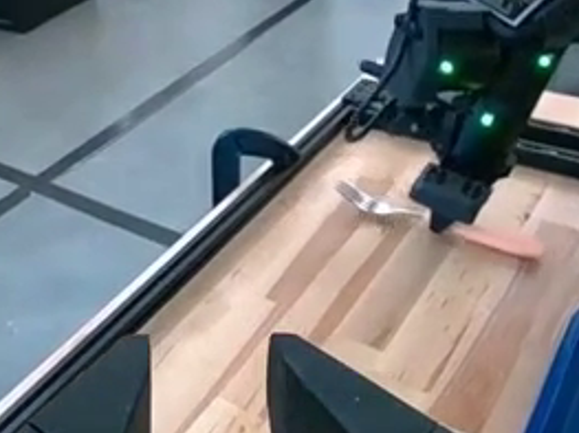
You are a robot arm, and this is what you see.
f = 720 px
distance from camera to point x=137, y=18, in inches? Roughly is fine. 149 inches
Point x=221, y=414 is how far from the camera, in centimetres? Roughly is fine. 54 centimetres
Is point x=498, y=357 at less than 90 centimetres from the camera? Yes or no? yes
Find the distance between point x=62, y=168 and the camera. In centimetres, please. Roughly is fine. 255 centimetres
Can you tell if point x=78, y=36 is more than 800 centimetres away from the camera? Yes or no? no
